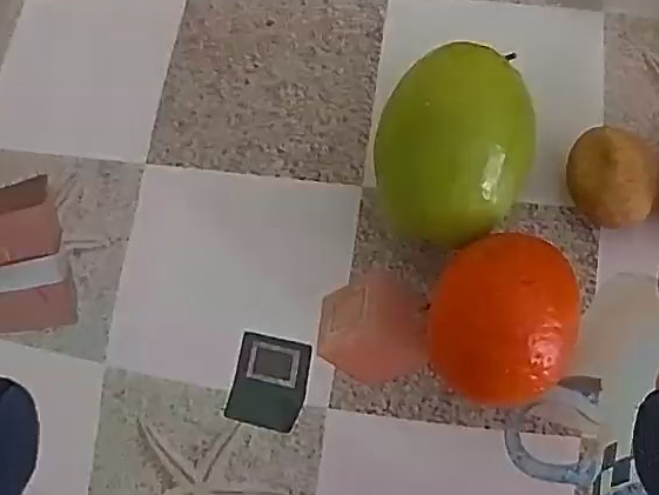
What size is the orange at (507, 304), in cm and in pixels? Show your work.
Real size: about 4.0 cm
Edge pixels: (477, 402), (529, 234)
Size in the image = sqrt((529 - 477)^2 + (402 - 234)^2) = 176 px
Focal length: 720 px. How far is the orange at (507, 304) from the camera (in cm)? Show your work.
Distance from the camera = focal length * real size / size in the image = 720 * 4.0 / 176 = 16.4 cm
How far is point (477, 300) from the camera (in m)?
0.15
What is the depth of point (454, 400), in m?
0.18
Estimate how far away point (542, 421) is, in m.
0.17
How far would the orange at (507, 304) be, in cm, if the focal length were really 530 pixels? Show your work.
Distance from the camera = focal length * real size / size in the image = 530 * 4.0 / 176 = 12.0 cm
